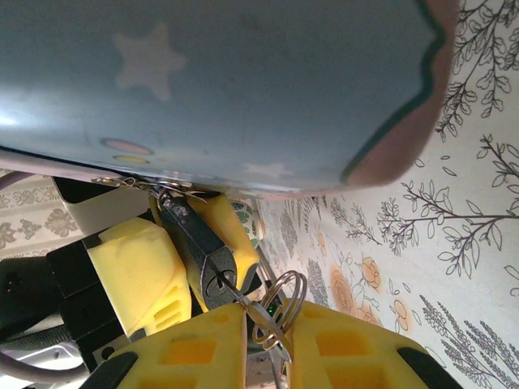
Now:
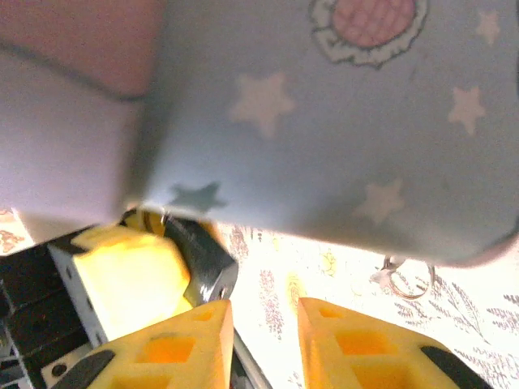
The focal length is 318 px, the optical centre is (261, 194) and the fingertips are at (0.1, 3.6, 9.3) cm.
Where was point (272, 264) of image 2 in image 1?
[318, 256]
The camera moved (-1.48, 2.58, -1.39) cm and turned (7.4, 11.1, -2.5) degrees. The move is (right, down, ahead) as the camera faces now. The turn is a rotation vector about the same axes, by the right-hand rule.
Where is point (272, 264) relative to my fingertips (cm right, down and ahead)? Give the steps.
In image 1: (318, 256)
Lens distortion: small
With the camera's turn undone = (318, 256) rotated by (-7.4, -11.1, 2.5) degrees = (253, 300)
Shift in y = 300 - 264 = 36 px
Pixels from centre = 300 - 194 = 106 px
Depth = (focal length · move down - pixels from centre · move ahead) / shift = (318 · 2.58 - 106 · (-1.39)) / 36 = (820.44 - (-147.34)) / 36 = 967.78 / 36 = 26.9 cm
Right of the camera = (x - centre x) · depth / focal length = (272 - 261) · 26.9 / 318 = 0.9 cm
Down from the camera = (y - centre y) · depth / focal length = (264 - 194) · 26.9 / 318 = 5.9 cm
From the fingertips = (right, down, depth) - fingertips = (0.9, 5.9, 26.9) - (0.1, 3.6, 9.3) = (0.8, 2.3, 17.6) cm
Between the fingers? no
